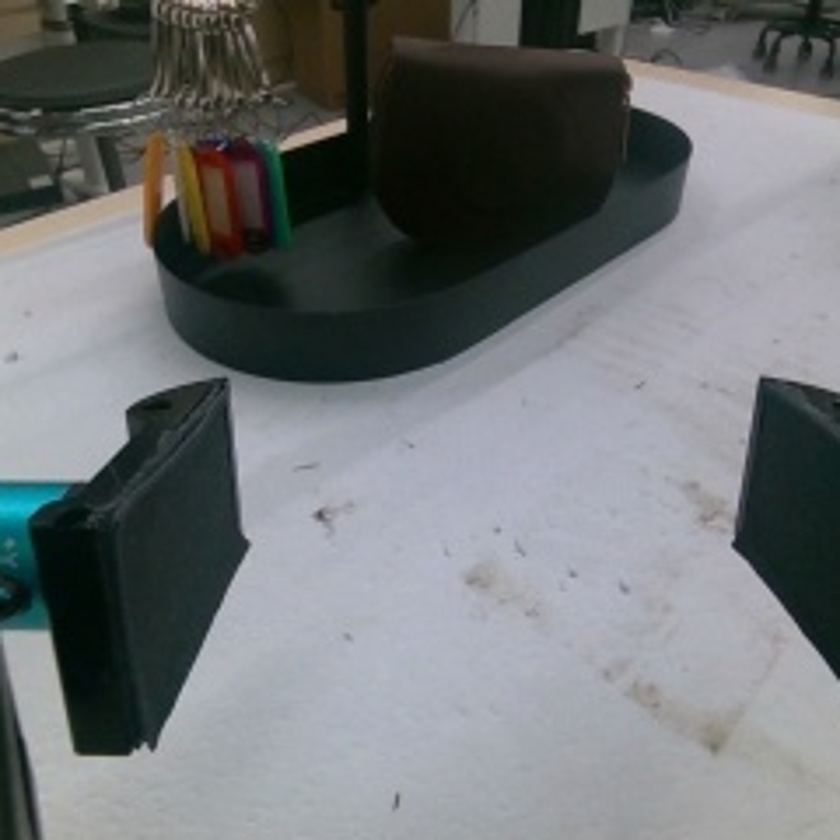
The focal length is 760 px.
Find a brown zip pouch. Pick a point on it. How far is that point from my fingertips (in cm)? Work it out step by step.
Where the fingertips would meet: pixel (488, 470), depth ≈ 11.4 cm
Brown zip pouch: pixel (498, 117), depth ≈ 31.4 cm
Ahead = object depth - fingertip depth = 31.4 - 11.4 = 20.0 cm
Right of the fingertips ≈ 2.1 cm
Down from the fingertips ≈ -13.3 cm
Straight-line distance = √(ahead² + right² + down²) = √(20.0² + 2.1² + (-13.3)²) = 24.1 cm
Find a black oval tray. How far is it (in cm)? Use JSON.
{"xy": [267, 320], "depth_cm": 26.4}
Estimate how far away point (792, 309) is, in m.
0.320
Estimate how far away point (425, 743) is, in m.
0.172
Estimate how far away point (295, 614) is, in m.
0.200
